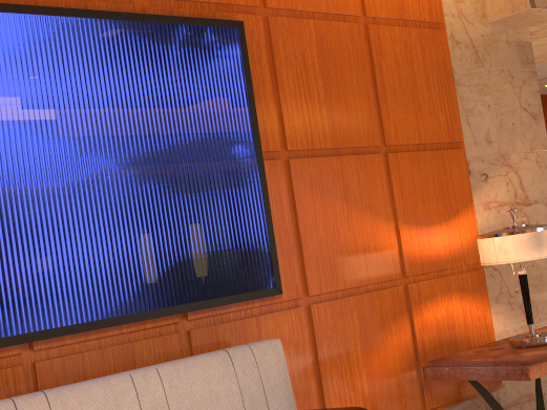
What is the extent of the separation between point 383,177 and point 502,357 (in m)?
1.25

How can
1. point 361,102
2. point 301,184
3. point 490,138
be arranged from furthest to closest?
point 490,138 > point 361,102 > point 301,184

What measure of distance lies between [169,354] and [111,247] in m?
0.59

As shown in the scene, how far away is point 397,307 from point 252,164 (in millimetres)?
1331

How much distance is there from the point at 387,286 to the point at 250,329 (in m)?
1.08

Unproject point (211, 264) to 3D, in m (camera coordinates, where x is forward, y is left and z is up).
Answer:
(4.57, 0.30, -0.29)

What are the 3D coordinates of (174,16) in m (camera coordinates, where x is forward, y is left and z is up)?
(4.61, 0.49, 0.94)

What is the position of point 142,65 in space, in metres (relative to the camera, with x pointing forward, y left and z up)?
(4.46, 0.63, 0.67)

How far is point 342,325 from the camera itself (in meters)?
5.16

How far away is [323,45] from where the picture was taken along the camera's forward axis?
535 centimetres

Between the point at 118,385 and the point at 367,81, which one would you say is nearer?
the point at 118,385

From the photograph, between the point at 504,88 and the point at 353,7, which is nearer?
the point at 353,7

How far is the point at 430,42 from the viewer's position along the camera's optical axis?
19.7 ft

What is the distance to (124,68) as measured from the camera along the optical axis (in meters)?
4.39

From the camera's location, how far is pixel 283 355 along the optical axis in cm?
452

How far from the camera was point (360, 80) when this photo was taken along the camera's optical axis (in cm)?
552

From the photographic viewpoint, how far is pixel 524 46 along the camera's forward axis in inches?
267

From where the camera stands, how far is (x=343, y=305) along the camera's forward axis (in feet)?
17.0

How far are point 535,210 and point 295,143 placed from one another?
2328 millimetres

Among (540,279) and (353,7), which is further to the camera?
(540,279)

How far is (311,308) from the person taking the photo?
5024 millimetres

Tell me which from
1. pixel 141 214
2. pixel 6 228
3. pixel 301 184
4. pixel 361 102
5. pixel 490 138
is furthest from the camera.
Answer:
pixel 490 138

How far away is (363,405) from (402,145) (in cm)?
161
